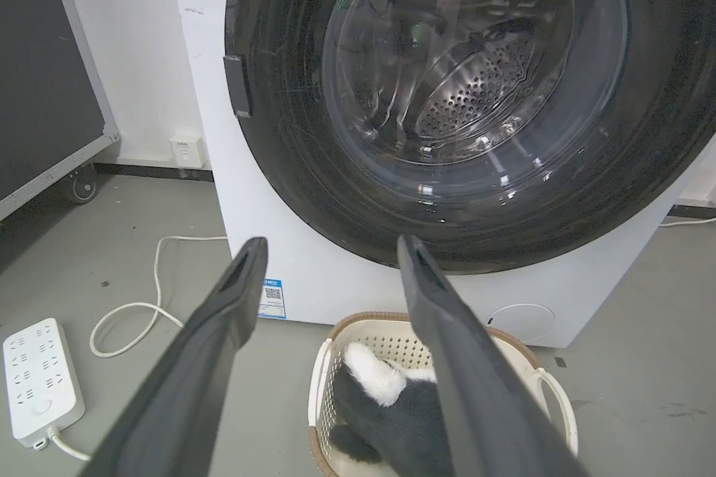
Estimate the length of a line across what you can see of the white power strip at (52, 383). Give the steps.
True size: about 11.5 cm
Edges: (7, 389), (77, 380)
Apparent size = sqrt((77 - 7)^2 + (389 - 380)^2) = 71 px
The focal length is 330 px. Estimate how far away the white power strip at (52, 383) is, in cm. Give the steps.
Distance from the camera = focal length * true size / apparent size = 330 * 11.5 / 71 = 53.5 cm
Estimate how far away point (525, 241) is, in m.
0.40
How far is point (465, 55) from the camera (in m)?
0.36
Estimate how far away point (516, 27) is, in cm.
33.7
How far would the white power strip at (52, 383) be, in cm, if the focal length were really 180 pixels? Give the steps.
Distance from the camera = focal length * true size / apparent size = 180 * 11.5 / 71 = 29.2 cm
